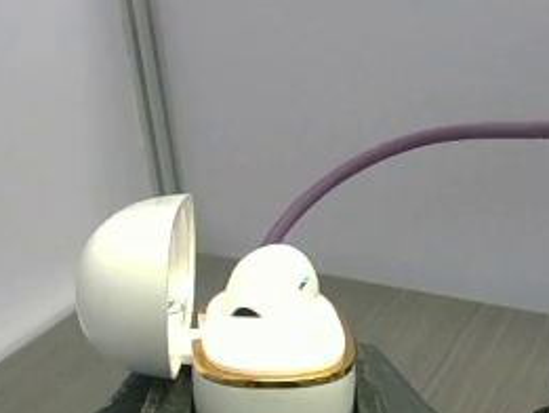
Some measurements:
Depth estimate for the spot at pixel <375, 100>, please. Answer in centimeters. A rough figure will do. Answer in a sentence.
The distance from the camera to the spot at pixel <375, 100> is 86 cm.
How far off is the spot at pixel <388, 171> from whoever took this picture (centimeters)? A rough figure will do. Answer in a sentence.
The z-distance from the camera to the spot at pixel <388, 171> is 86 cm.
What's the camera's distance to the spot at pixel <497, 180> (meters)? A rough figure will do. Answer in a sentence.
The range from the camera to the spot at pixel <497, 180> is 0.82 m.
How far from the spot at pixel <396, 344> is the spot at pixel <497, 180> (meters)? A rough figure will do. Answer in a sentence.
Taking depth into account, the spot at pixel <497, 180> and the spot at pixel <396, 344> are 0.20 m apart.
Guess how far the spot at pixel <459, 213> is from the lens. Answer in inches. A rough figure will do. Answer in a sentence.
Relative to the camera, the spot at pixel <459, 213> sits at a depth of 34 in.
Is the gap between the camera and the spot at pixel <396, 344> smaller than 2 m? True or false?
True
